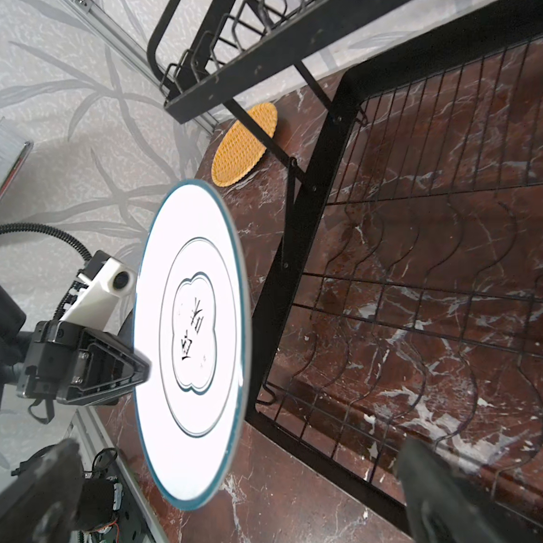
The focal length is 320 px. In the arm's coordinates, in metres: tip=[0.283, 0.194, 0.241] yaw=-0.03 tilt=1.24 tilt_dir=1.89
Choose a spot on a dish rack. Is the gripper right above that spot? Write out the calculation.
Dish rack: at (475, 311)
Going straight down, the gripper lands at: (465, 493)
Error right in the picture ≈ 0.051 m
Error up in the picture ≈ 0.118 m
Picture right, in the arm's axes = (cos(yaw), sin(yaw)) = (cos(-0.03), sin(-0.03)) = (1.000, -0.030)
Picture up, in the arm's axes = (-sin(yaw), cos(yaw)) = (0.030, 1.000)
Move = error right × picture right + error up × picture up = 0.051 × (1.000, -0.030) + 0.118 × (0.030, 1.000) = (0.055, 0.116) m
New position = tip + move = (0.283, 0.194) + (0.055, 0.116) = (0.338, 0.310) m
Length of the move = √(0.055² + 0.116²) = 0.128 m
Lined up (within 0.02 m)? 0.128 ≥ 0.02, so no
